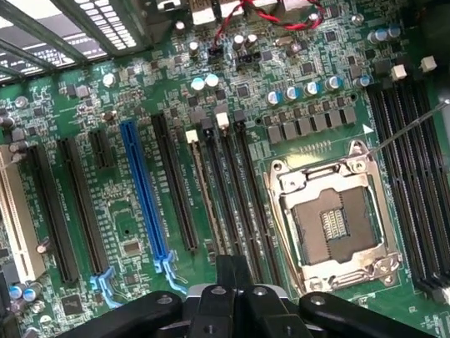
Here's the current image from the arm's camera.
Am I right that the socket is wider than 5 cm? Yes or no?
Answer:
Yes
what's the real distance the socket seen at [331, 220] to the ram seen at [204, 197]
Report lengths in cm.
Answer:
8.8 cm
